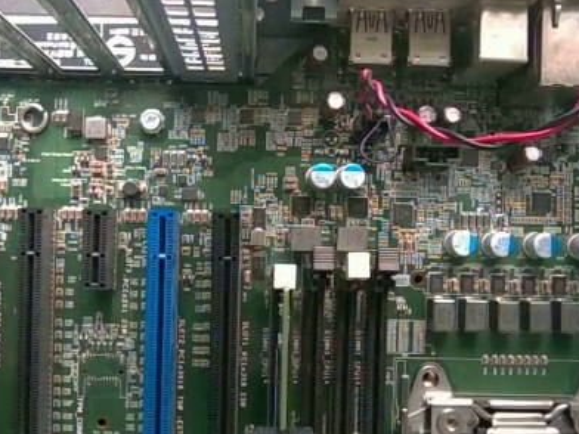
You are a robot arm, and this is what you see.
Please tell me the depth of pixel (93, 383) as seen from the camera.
About 18.5 centimetres.
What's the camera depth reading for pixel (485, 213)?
About 19.6 centimetres.
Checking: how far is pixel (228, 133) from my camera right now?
About 19.2 centimetres.
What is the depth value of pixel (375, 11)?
About 17.8 centimetres.
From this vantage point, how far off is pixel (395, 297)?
About 19.3 centimetres.
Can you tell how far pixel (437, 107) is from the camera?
About 19.5 centimetres.
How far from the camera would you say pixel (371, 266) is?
About 18.2 centimetres.
